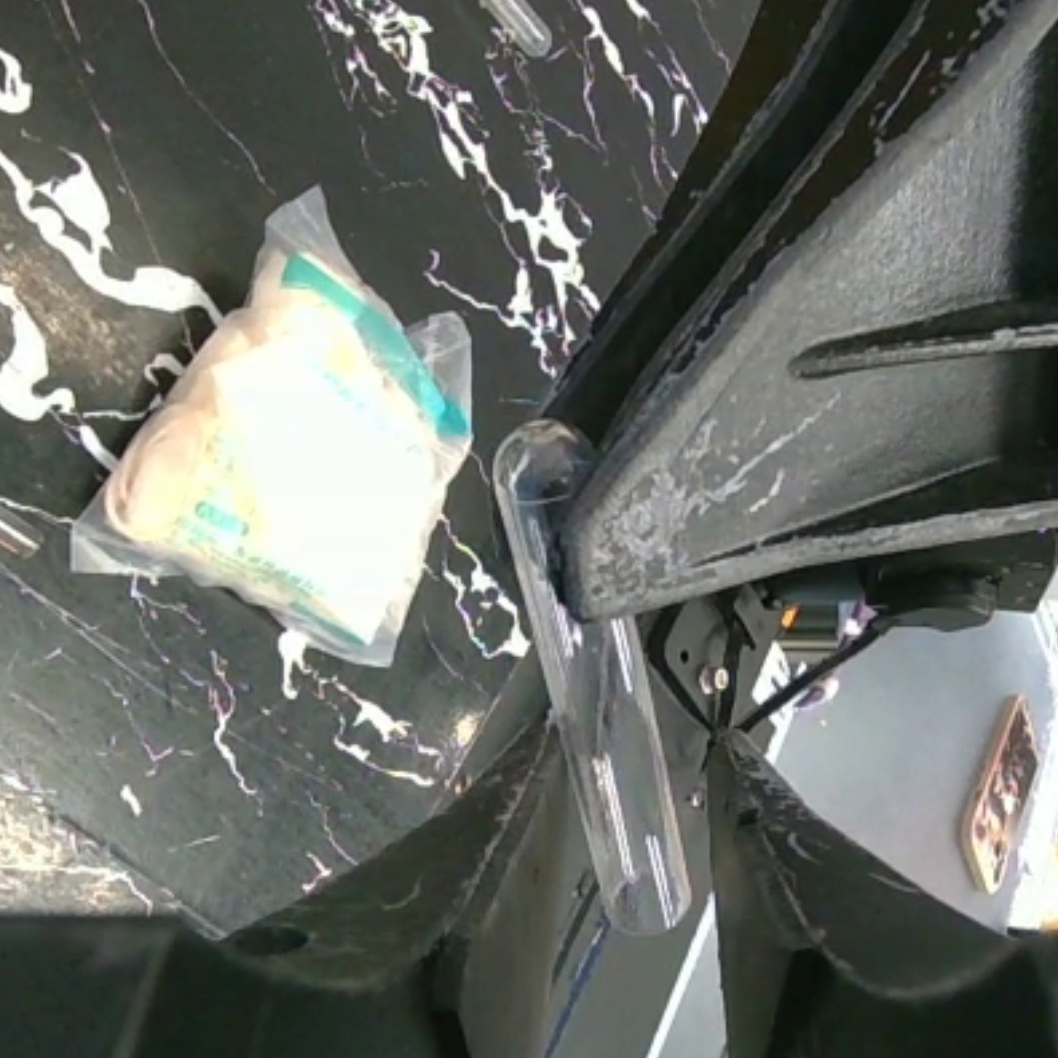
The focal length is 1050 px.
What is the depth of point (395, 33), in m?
0.344
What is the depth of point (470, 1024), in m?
0.072
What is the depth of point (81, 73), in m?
0.263
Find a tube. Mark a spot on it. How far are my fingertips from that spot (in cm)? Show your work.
Where the fingertips would meet: pixel (633, 751), depth ≈ 14.9 cm
Tube: pixel (593, 660), depth ≈ 12.0 cm
Ahead = object depth - fingertip depth = 12.0 - 14.9 = -2.9 cm
Right of the fingertips ≈ -0.4 cm
Down from the fingertips ≈ -1.4 cm
Distance = √(ahead² + right² + down²) = √((-2.9)² + (-0.4)² + (-1.4)²) = 3.2 cm
